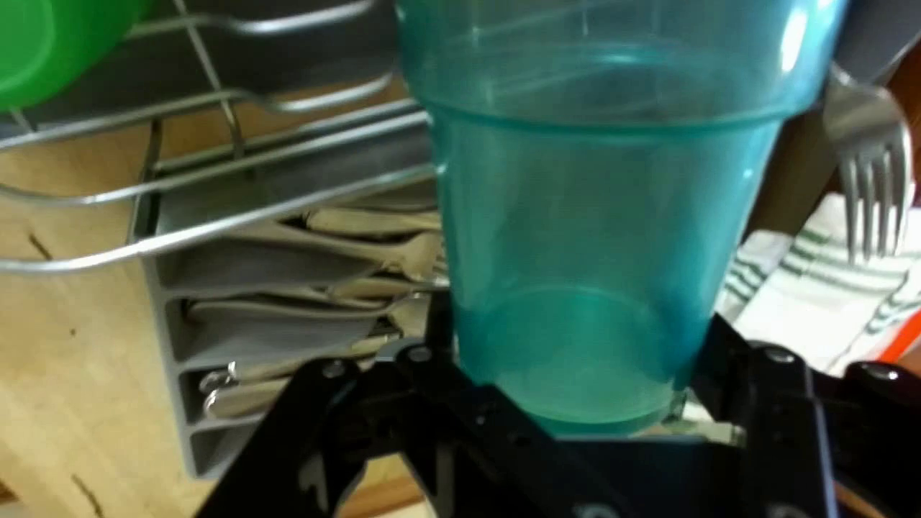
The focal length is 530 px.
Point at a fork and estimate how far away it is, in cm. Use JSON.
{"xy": [868, 132], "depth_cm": 19.0}
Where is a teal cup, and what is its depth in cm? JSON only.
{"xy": [612, 103], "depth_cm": 9.1}
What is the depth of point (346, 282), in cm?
32.3
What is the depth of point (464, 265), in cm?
12.7
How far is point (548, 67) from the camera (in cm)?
9.0
